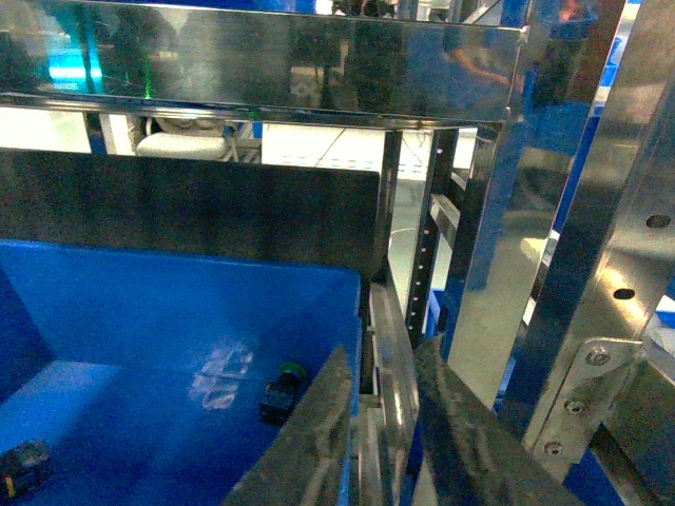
Quick one: depth of the red button located at (21, 465), in mm? Format: JSON
Answer:
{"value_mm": 394}
How far is the surface at (451, 138) beyond the green button located at (283, 389) as seen from the camera, in mm? Format: JSON
Answer:
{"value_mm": 346}
Estimate the distance between the camera and the surface at (578, 392). Give it in mm. Format: JSON
Answer:
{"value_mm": 310}
From the camera's point of view, which is nearer: the surface at (547, 406) or the surface at (502, 454)? Format: JSON
Answer:
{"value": "surface at (502, 454)"}
